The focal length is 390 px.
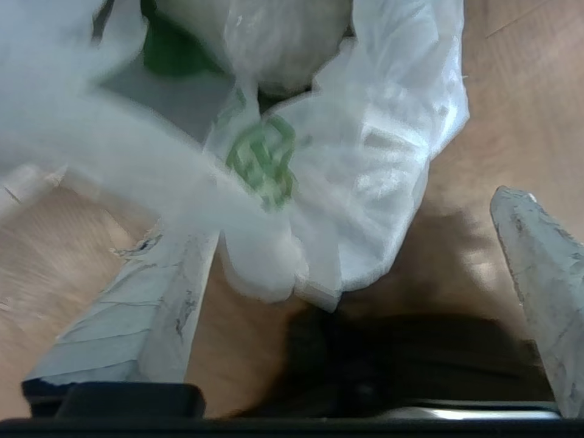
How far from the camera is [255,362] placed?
2.227ft

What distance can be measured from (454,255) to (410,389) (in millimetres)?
252

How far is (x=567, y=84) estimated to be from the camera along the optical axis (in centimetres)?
45.6

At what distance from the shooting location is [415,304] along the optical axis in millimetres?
606

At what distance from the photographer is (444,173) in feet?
1.677

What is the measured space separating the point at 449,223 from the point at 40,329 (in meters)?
0.665

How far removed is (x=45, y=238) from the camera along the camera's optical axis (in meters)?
0.596

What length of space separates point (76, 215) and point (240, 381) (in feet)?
1.255

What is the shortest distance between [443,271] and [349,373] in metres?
0.249

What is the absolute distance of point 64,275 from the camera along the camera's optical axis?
62.0 cm

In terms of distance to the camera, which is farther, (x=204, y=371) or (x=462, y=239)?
(x=204, y=371)

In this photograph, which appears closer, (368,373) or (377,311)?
(368,373)

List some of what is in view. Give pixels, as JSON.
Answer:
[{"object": "bag", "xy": [354, 182]}]

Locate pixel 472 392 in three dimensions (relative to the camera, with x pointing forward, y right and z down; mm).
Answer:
(372, 180, 172)

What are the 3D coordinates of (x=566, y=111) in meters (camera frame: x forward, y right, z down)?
(0.468, 0.351, -0.138)

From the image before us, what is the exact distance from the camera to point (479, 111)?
47.6cm

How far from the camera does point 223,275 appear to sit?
601 mm

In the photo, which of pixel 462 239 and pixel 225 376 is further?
pixel 225 376
